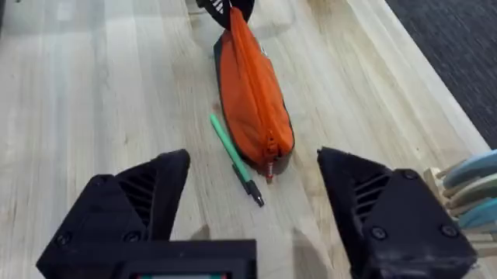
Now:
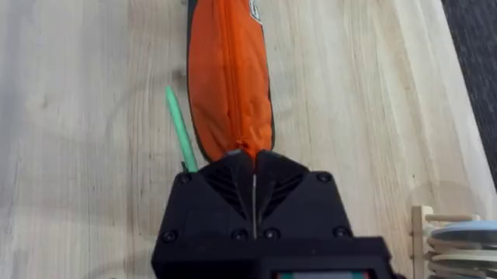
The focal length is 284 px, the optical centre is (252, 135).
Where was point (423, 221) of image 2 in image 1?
[435, 179]
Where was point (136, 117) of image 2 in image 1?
[192, 140]
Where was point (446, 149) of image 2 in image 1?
[438, 124]
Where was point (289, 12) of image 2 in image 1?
[286, 50]
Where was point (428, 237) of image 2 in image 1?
[442, 191]
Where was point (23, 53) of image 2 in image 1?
[106, 110]
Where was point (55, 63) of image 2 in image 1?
[129, 113]
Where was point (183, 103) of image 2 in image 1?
[224, 124]
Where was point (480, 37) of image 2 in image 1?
[456, 52]
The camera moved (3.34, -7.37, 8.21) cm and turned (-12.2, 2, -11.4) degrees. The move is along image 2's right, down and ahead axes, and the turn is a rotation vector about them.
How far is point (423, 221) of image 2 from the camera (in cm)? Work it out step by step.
In image 1: (435, 179)
Lens distortion: small
Without the rotation = (435, 179) rotated by (12.2, -2, 11.4) degrees = (412, 151)
Disparity in y = 151 − 221 = -70 px
Pixels from centre = 151 − 135 = 16 px
Depth = (focal length × move down − pixels from centre × move ahead) / disparity = (284 × (-7.37) − 16 × 8.21) / (-70) = (-2093.08 − 131.36) / (-70) = -2224.44 / (-70) = 31.8 cm
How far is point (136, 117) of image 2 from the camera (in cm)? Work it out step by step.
In image 1: (192, 140)
Lens distortion: small
Without the rotation = (192, 140) rotated by (12.2, -2, 11.4) degrees = (186, 65)
Disparity in y = 65 − 117 = -52 px
Pixels from centre = 65 − 135 = -70 px
Depth = (focal length × move down − pixels from centre × move ahead) / disparity = (284 × (-7.37) − (-70) × 8.21) / (-52) = (-2093.08 − (-574.7)) / (-52) = -1518.38 / (-52) = 29.2 cm
